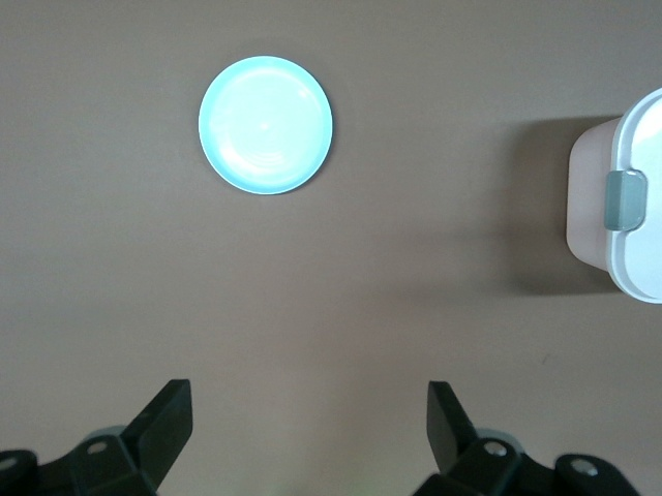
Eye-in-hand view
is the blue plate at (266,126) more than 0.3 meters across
No
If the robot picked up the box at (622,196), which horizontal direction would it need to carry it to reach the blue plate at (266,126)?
Left
